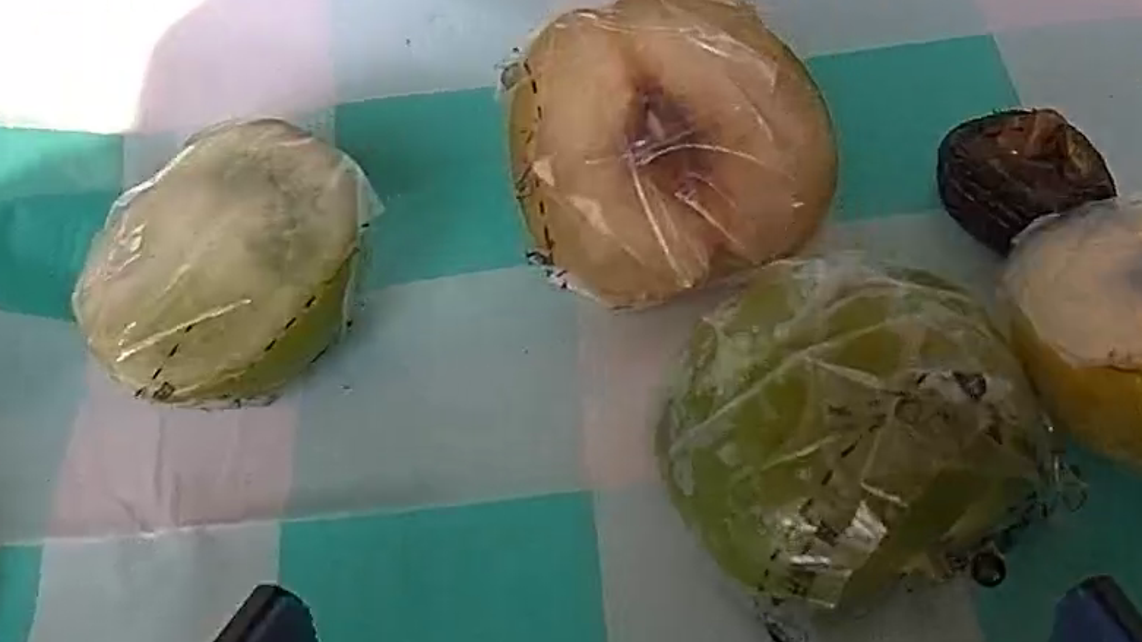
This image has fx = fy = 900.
1. quick one: does the dark shrivelled fruit seen at (1022, 179) move right or left to get to the dark core?
left
2. Is the plastic-wrapped green fruit seen at (854, 435) narrow enough to fit in a gripper that opens to 2.5 centimeters? (Y/N)
N
3. Can you tell whether the plastic-wrapped green fruit seen at (854, 435) is farther from the camera or closer to it than the dark shrivelled fruit seen at (1022, 179)?
closer
4. in the frame, does the dark core sit left or right of the plastic-wrapped green fruit seen at (854, 435)?
left
5. With the plastic-wrapped green fruit seen at (854, 435) as the fixed target, is the dark shrivelled fruit seen at (1022, 179) moved down or up in the image?
down
6. Image-space vertical direction of the plastic-wrapped green fruit seen at (854, 435) relative to the dark core: up or down?
down
